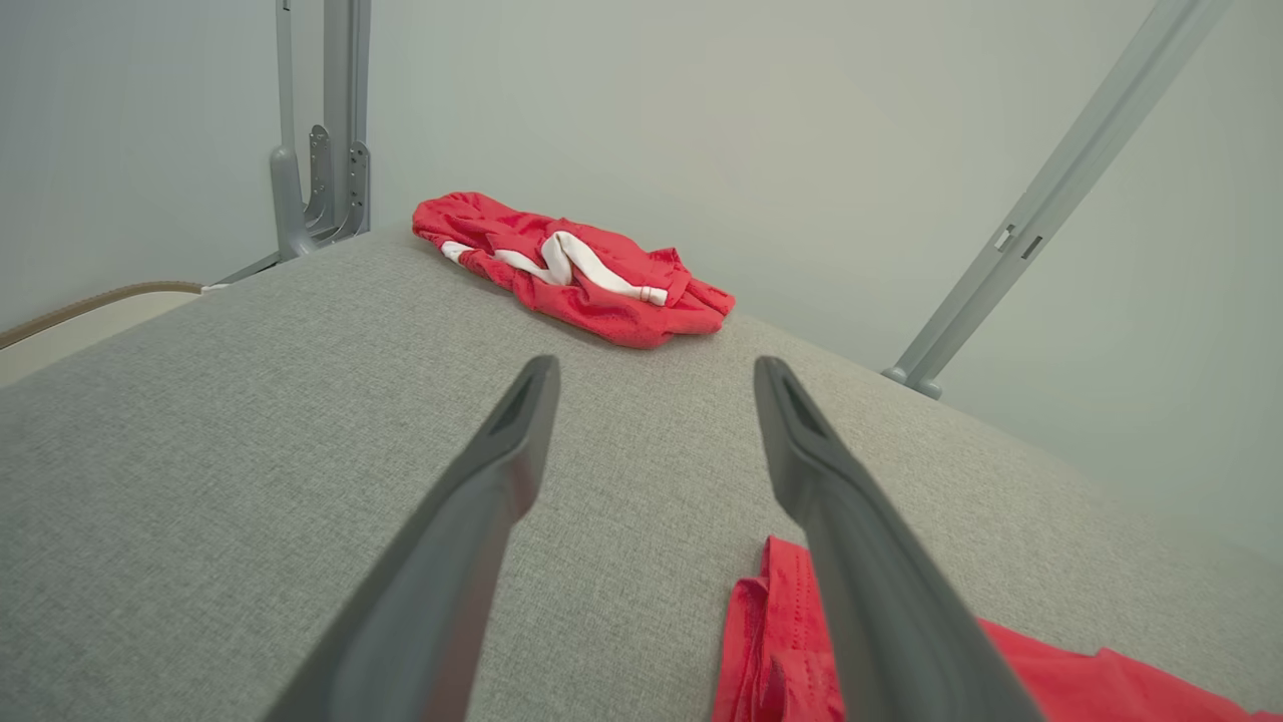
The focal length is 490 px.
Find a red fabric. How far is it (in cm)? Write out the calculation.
Pixel: (465, 219)
Endpoints: (414, 230), (722, 318)
Size in the image = √((722 - 414)² + (318 - 230)²) = 320 px
Actual size ≈ 24.2 cm
Depth = focal length · actual size / size in the image = 490 · 24.2 / 320 = 37.1 cm
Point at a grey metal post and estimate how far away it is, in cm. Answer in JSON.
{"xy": [1143, 76], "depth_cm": 49.6}
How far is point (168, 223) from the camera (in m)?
0.517
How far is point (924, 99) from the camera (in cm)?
55.2
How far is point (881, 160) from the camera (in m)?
0.594
